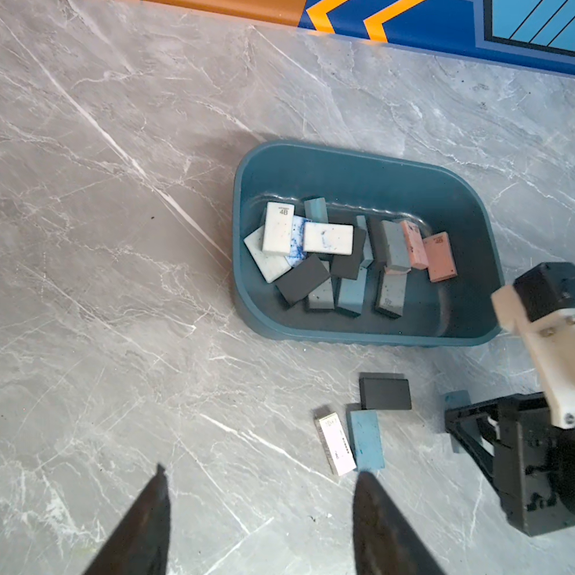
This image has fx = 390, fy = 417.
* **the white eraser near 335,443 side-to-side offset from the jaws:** Right by 57 mm
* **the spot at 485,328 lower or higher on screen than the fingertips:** Higher
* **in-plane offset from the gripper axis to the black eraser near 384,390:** Right by 106 mm, then down by 153 mm
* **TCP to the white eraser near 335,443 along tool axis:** 161 mm
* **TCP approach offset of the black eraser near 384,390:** 201 mm
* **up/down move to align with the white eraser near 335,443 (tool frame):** Down by 169 mm
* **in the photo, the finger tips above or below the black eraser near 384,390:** Below
